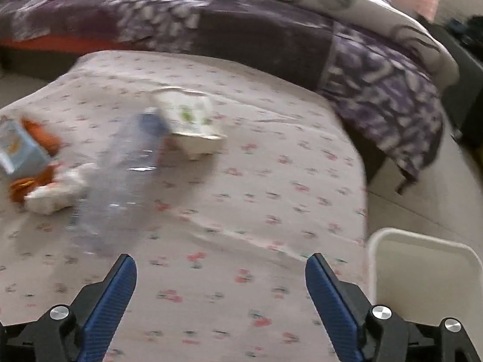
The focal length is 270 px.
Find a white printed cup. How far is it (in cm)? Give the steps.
Position in the image: (190, 122)
Edge pixels: (174, 86), (209, 154)
Apparent span = √((209 − 174)² + (154 − 86)²) = 76 px
Physical span ≈ 8.8 cm
Depth = focal length × physical span ÷ apparent span = 270 × 8.8 ÷ 76 = 31.3 cm
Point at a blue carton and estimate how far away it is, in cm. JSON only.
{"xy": [14, 149], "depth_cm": 26.5}
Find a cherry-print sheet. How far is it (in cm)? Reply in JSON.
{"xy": [223, 342], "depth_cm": 19.5}
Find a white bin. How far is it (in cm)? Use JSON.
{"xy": [429, 250], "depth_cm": 27.3}
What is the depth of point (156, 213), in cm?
26.5
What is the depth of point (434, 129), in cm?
42.8
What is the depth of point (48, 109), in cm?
35.1
